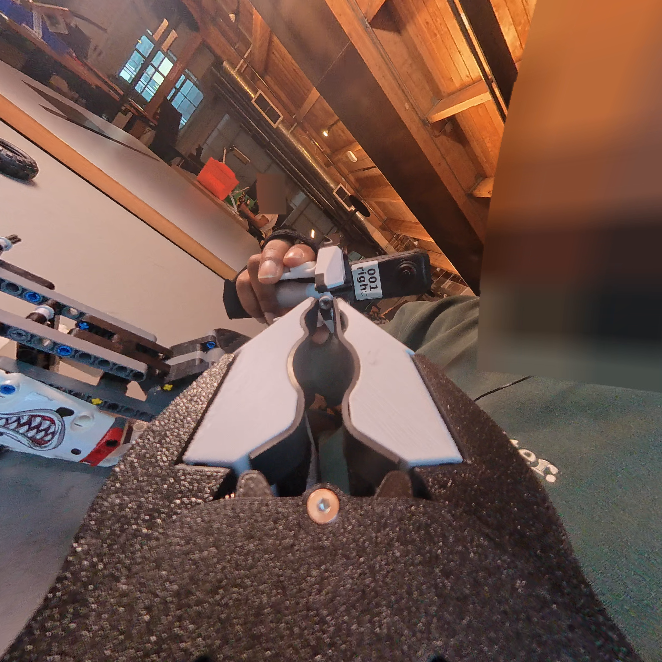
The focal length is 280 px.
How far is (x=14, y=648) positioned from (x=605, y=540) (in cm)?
23.7

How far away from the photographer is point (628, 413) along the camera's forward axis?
0.188 metres

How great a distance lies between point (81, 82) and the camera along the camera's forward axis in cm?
290.4

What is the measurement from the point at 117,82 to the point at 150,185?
15.527 ft

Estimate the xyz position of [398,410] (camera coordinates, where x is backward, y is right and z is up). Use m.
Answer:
(-0.077, 0.018, -0.022)

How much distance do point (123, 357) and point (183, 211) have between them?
76.8 cm

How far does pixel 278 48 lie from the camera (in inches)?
179.85

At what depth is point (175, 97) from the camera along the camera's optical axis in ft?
15.868

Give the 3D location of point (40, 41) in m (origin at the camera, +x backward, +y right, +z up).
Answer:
(-2.104, -2.203, 2.193)

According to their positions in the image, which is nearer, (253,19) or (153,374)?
(153,374)

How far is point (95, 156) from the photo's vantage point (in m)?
0.560

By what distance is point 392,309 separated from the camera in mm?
4791

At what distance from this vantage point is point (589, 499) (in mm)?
167

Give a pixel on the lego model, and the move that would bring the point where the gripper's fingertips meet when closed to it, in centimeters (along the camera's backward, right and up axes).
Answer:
(75, 358), offset (1.9, -12.3, -2.8)

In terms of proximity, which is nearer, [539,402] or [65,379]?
[65,379]

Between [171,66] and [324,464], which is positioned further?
[171,66]

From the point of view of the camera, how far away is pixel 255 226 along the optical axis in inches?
137.06

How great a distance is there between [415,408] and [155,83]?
630.4 cm
